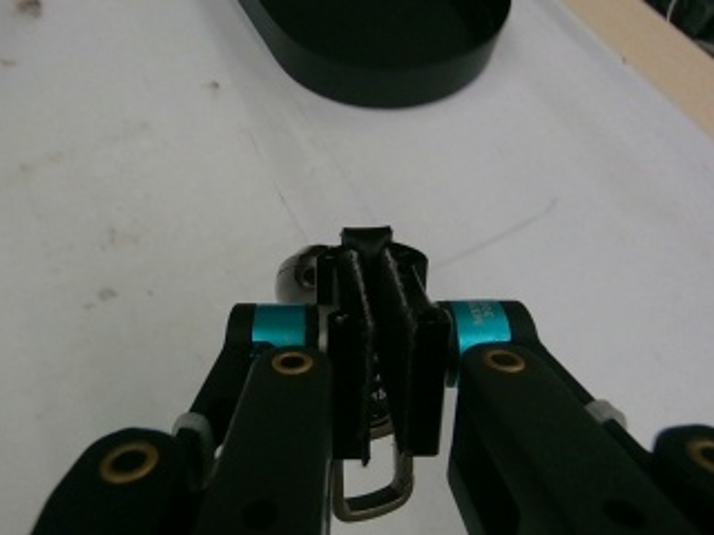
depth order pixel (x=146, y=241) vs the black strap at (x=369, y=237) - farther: pixel (x=146, y=241)
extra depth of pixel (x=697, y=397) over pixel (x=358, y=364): 13.8 cm
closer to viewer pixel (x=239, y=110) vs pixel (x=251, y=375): pixel (x=251, y=375)
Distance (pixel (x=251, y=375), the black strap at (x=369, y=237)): 5.9 cm
